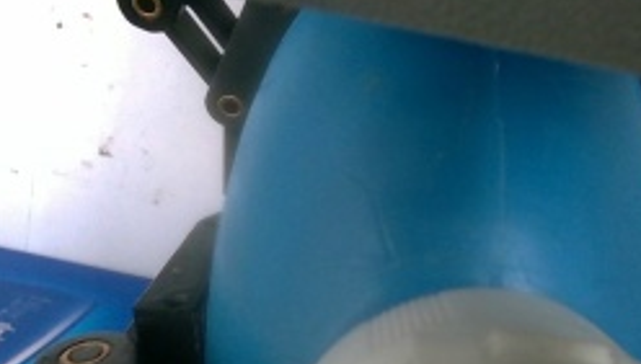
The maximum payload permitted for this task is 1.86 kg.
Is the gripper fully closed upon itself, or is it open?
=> The gripper is not fully closed upon itself; it appears to be open.
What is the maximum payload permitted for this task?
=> The maximum permitted payload is 1.86 kg.
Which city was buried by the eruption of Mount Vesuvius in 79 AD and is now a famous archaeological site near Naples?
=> The city was Pompeii.
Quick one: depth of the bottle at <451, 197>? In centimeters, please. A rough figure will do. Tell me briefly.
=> Around 6 cm.
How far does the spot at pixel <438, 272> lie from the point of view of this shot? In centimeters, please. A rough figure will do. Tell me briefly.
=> Looks like 6 cm.
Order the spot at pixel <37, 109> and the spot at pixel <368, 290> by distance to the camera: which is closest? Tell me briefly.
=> Pretty sure it's the spot at pixel <368, 290>.
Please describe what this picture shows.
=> The picture shows a close view of a large blue, bottle-like object with a whitish cap-like part at the bottom, black gripper linkages on the left, and a pale surface with a glossy blue item at the lower left.
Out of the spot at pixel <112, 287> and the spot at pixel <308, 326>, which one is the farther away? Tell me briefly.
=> It's the spot at pixel <112, 287>.
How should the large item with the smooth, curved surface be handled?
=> It should be held evenly by its sides with moderate pressure so that its smooth surface does not slip or become dented.
